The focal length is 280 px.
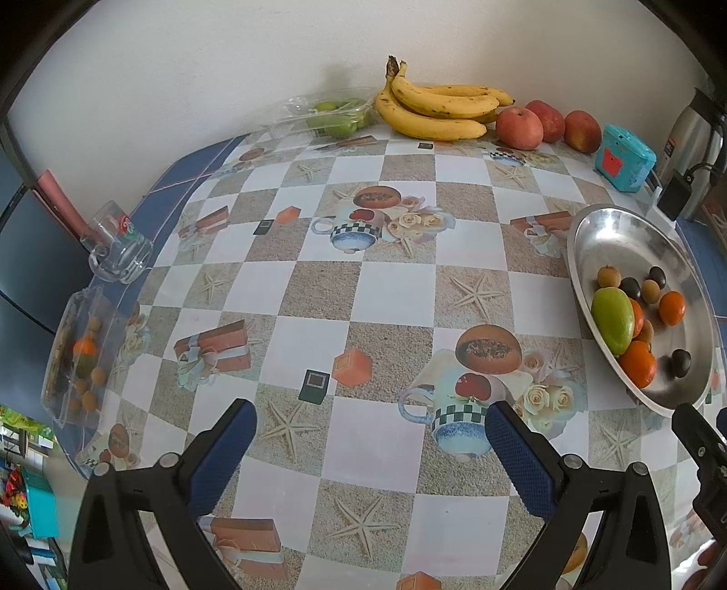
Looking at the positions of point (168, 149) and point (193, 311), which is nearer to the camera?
point (193, 311)

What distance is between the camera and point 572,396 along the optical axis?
6.55 inches

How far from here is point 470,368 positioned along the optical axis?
0.19 m

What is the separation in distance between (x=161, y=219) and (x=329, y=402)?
45.2cm

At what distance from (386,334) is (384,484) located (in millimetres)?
111

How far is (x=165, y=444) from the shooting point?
194mm

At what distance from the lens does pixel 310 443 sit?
0.603ft

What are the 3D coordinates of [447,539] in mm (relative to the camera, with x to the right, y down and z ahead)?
(53, 147, 138)

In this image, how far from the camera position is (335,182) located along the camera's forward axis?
1.033 ft

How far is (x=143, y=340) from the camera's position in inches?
10.04

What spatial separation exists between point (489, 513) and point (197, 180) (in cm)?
62.5

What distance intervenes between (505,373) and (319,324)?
5.97 inches

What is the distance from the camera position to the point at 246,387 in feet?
0.69

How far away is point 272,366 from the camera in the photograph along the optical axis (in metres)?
0.22

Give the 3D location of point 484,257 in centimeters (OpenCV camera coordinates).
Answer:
(10.6, -5.7, 23.4)

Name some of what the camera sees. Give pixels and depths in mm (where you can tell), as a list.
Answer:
- tablecloth [373,291]: 234 mm
- glass mug [121,248]
- clear tray [75,359]

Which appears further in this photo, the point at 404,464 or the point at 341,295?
the point at 341,295

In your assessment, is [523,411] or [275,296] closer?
[523,411]
